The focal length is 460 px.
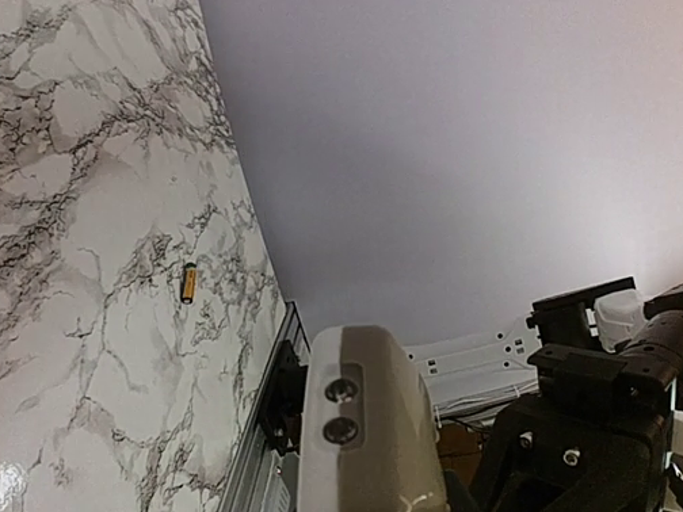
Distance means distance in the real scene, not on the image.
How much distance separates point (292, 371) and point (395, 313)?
0.811ft

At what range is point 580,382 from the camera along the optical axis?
15.3cm

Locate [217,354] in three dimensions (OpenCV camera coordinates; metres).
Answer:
(-0.127, 0.099, 0.447)

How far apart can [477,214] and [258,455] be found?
503 millimetres

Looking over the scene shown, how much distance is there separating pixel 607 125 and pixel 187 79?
667mm

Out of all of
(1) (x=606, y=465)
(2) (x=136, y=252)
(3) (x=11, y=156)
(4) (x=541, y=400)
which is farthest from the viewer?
(2) (x=136, y=252)

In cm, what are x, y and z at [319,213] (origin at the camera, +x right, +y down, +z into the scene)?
(-3.6, -6.9, 74.1)

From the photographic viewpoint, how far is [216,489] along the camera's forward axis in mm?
357

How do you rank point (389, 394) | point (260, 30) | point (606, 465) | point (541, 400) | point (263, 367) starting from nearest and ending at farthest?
1. point (389, 394)
2. point (606, 465)
3. point (541, 400)
4. point (263, 367)
5. point (260, 30)

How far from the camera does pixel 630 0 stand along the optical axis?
601mm

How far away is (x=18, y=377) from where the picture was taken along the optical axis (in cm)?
19.3

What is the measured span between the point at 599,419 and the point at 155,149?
42.0 cm

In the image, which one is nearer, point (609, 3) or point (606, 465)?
point (606, 465)

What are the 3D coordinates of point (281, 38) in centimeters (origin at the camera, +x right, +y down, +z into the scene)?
(-10.0, -34.1, 66.2)

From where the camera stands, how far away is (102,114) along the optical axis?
326mm

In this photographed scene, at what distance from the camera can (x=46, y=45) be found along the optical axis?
257 mm

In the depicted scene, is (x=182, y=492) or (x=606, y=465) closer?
(x=606, y=465)

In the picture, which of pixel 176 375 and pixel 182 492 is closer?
pixel 182 492

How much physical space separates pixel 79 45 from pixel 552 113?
0.675 metres

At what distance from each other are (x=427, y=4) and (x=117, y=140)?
1.725 feet

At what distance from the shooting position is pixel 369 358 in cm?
7.5

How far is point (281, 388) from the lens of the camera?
576 mm

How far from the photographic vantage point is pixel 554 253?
0.743 metres
